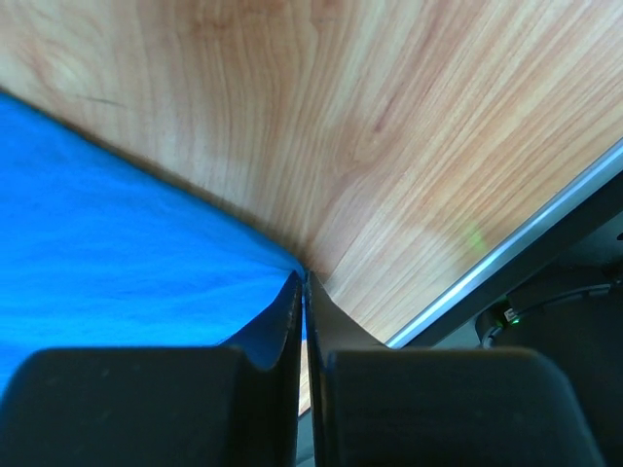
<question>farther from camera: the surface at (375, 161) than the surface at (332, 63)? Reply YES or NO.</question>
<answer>YES</answer>
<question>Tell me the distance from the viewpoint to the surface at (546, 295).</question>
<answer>The camera is 14.7 centimeters from the surface at (546, 295).</answer>
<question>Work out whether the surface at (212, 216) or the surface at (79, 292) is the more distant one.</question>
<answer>The surface at (79, 292) is farther.</answer>
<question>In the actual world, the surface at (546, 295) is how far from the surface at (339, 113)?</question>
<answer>Roughly 11.4 centimeters in a straight line.</answer>
